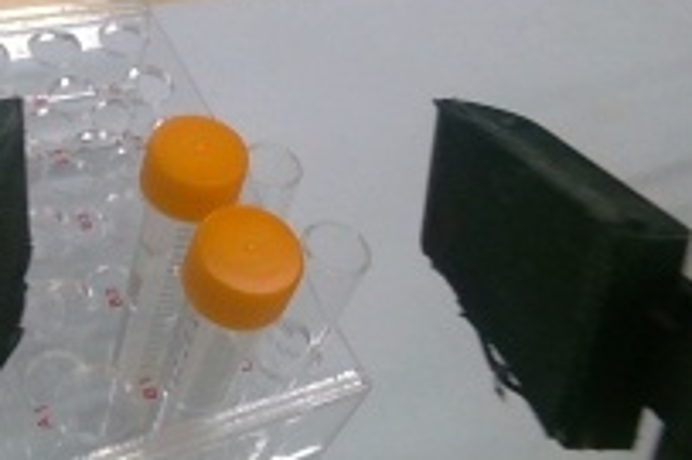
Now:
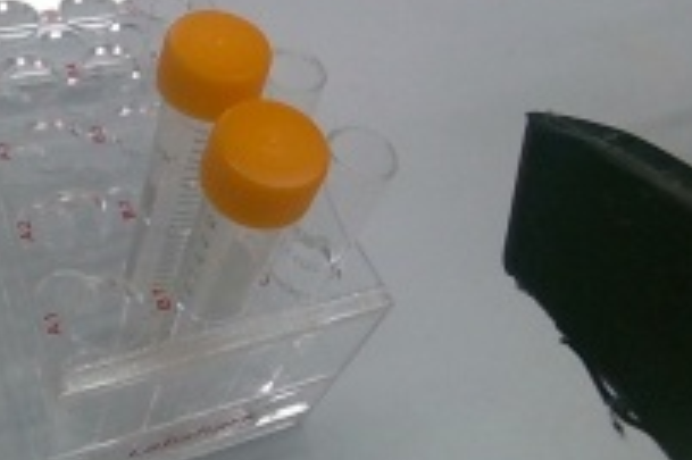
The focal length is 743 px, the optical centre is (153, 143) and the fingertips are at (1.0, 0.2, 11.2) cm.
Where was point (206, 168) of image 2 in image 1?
[188, 272]
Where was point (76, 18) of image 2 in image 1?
[64, 96]
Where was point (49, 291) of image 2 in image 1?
[40, 372]
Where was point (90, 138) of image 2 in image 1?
[77, 225]
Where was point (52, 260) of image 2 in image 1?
[43, 341]
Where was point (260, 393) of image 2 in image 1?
out of view
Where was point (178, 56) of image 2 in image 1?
[161, 162]
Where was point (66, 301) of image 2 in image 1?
[56, 386]
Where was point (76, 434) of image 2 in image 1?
out of view
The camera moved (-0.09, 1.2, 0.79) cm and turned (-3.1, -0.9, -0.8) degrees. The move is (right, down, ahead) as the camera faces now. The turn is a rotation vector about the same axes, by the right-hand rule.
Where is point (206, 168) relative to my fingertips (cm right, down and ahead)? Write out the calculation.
Same point in image 1: (188, 272)
Lens distortion: small
With the camera's turn undone = (188, 272) rotated by (3.1, 0.9, 0.8) degrees = (198, 232)
Parallax in y = 232 − 168 = 64 px
Pixels from centre = 232 − 143 = 89 px
Depth = (focal length × move down − pixels from centre × move ahead) / parallax = (743 × 1.2 − 89 × 0.79) / 64 = (891.6 − 70.31) / 64 = 821.29 / 64 = 12.8 cm
Right of the camera = (x − centre x) × depth / focal length = (206 − 153) × 12.8 / 743 = 0.9 cm
Down from the camera = (y − centre y) × depth / focal length = (168 − 143) × 12.8 / 743 = 0.4 cm
Offset = (right, down, depth) − fingertips = (0.9, 0.4, 12.8) − (1.0, 0.2, 11.2) = (-0.1, 0.2, 1.6) cm
Would closing now pinch that exact spot? maybe
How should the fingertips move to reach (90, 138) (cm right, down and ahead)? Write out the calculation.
Same point in image 1: (77, 225)
Lens distortion: small
With the camera's turn undone = (77, 225) rotated by (3.1, 0.9, 0.8) degrees = (88, 183)
Parallax in y = 183 − 138 = 45 px
Pixels from centre = 183 − 143 = 40 px
Depth = (focal length × move down − pixels from centre × move ahead) / parallax = (743 × 1.2 − 40 × 0.79) / 45 = (891.6 − 31.6) / 45 = 860 / 45 = 19.1 cm
Right of the camera = (x − centre x) × depth / focal length = (90 − 153) × 19.1 / 743 = -1.6 cm
Down from the camera = (y − centre y) × depth / focal length = (138 − 143) × 19.1 / 743 = -0.1 cm
Offset = (right, down, depth) − fingertips = (-1.6, -0.1, 19.1) − (1.0, 0.2, 11.2) = (-2.6, -0.3, 7.9) cm
Would closing now pinch that exact spot? no
